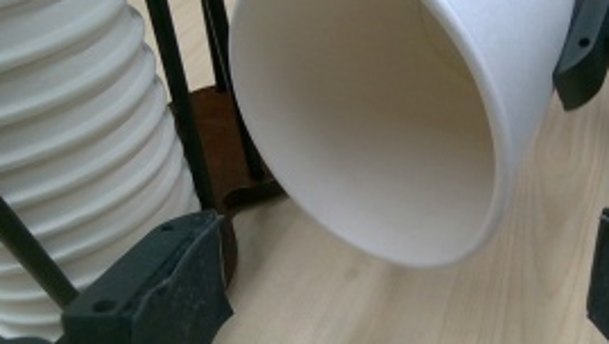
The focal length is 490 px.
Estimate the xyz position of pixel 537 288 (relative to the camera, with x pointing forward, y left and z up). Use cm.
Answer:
(19.4, -9.8, -4.9)

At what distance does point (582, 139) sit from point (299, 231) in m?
0.18

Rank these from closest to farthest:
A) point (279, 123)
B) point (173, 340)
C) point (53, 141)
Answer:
1. point (173, 340)
2. point (53, 141)
3. point (279, 123)

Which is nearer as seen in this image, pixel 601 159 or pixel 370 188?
pixel 370 188

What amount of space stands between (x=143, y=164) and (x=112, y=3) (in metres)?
0.05

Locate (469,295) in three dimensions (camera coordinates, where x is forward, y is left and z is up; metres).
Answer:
(0.195, -0.069, -0.051)

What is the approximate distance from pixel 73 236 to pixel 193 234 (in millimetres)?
85

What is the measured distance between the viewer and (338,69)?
15.9cm

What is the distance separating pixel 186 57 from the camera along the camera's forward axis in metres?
0.39

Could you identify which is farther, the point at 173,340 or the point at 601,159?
the point at 601,159

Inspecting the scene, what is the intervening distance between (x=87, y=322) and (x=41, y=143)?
8.6 cm

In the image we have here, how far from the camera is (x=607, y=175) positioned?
24.6 centimetres

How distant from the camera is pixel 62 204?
147mm

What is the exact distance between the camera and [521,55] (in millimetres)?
111

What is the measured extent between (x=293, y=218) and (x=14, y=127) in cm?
13.1

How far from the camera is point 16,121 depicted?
0.425 feet

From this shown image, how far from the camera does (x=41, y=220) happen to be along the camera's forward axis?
0.481 feet

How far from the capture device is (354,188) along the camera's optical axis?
0.534 ft

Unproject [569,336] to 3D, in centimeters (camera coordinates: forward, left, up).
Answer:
(17.5, -10.2, -6.3)

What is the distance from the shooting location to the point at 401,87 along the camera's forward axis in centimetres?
16.7

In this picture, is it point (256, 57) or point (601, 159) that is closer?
point (256, 57)

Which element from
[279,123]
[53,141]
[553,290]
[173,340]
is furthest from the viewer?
[553,290]
